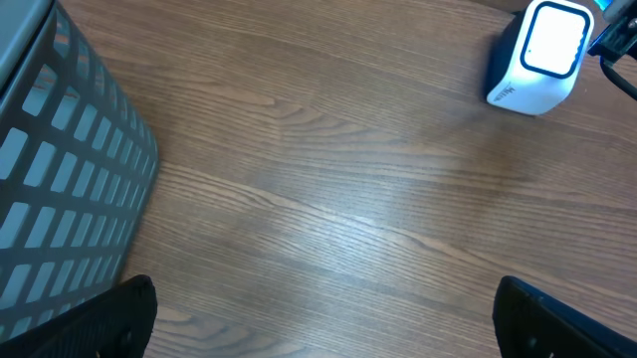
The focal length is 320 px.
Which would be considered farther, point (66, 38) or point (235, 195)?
point (235, 195)

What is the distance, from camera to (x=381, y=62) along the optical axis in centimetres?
45.7

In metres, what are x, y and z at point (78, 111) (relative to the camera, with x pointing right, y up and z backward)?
(-0.158, 0.045, -0.209)

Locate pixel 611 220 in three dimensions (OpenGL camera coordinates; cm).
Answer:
(39.9, -5.5, -43.8)

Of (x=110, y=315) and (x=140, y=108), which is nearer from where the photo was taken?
(x=110, y=315)

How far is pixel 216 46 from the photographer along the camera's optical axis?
0.44 metres

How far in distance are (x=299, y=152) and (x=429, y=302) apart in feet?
0.81

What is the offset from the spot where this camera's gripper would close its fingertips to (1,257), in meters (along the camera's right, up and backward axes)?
(-0.175, -0.009, -0.082)

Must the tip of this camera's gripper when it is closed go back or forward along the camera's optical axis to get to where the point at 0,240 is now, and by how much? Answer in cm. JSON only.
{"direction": "forward", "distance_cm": 7.8}

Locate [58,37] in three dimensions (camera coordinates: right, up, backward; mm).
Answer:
(-146, 80, -178)

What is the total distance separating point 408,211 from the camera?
414 mm

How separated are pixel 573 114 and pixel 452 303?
33.3 cm

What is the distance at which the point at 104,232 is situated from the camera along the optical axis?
292 mm

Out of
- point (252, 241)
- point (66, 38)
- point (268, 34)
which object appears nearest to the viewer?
point (66, 38)

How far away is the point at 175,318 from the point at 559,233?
0.50m

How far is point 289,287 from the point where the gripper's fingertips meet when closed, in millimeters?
304

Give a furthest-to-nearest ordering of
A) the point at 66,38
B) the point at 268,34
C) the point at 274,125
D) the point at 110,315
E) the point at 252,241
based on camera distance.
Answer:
the point at 268,34, the point at 274,125, the point at 252,241, the point at 66,38, the point at 110,315

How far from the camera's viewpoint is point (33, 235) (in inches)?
7.79

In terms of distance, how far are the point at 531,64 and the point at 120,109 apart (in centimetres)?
46.1

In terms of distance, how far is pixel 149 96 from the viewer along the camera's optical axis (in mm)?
416

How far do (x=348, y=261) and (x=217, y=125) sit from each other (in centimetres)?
23.8

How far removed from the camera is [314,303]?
381mm

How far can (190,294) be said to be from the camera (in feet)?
1.22

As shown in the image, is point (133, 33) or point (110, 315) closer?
point (110, 315)

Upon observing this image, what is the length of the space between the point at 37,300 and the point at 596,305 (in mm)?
586

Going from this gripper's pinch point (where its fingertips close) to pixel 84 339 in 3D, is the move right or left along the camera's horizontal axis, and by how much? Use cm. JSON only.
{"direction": "left", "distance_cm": 4.8}

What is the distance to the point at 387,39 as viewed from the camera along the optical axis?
0.47 meters
